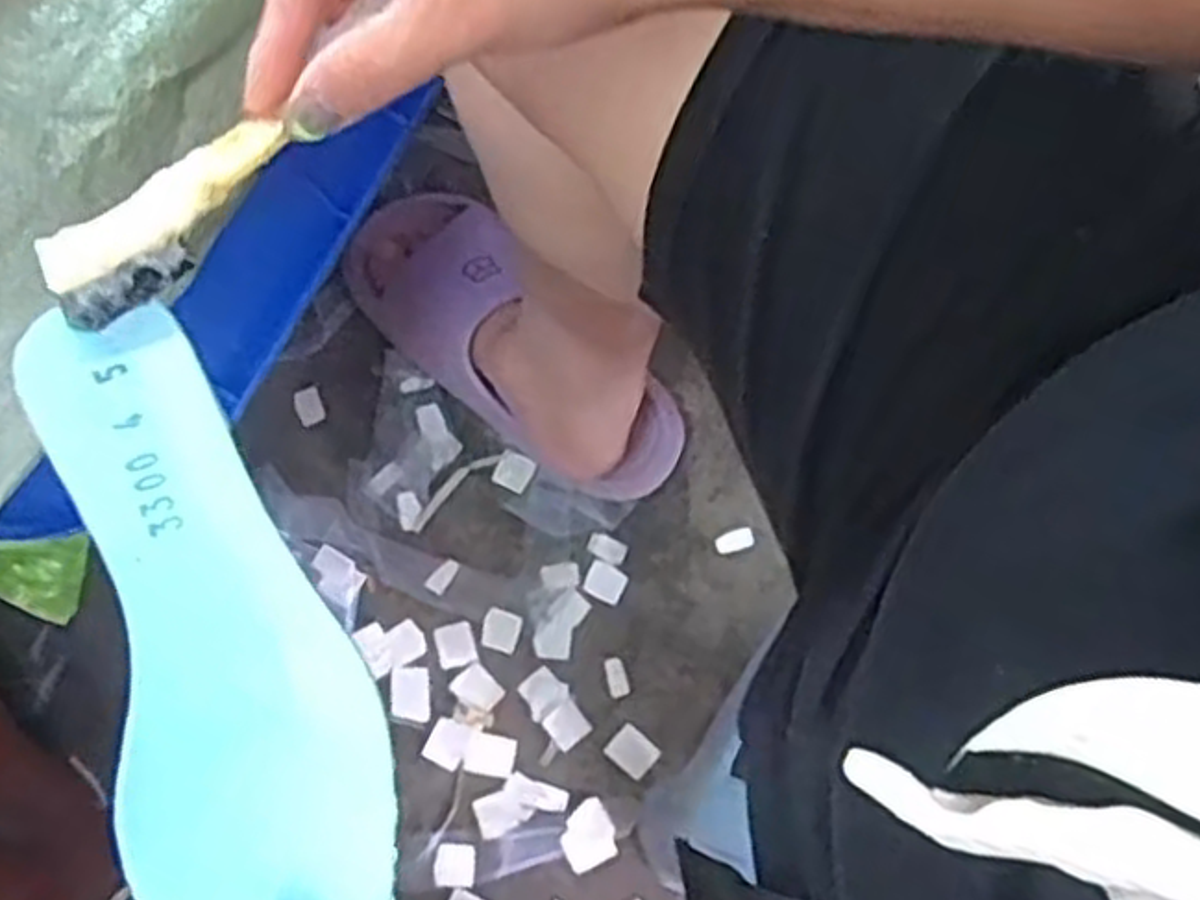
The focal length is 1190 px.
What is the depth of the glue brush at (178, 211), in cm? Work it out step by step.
Edge pixels: (43, 280), (291, 134)
Real span across the view ≈ 8.7 cm
Span in the image = √((291 − 43)² + (280 − 134)²) = 288 px
Distance from the camera = focal length × real span / span in the image = 1190 × 8.7 / 288 = 35.9 cm
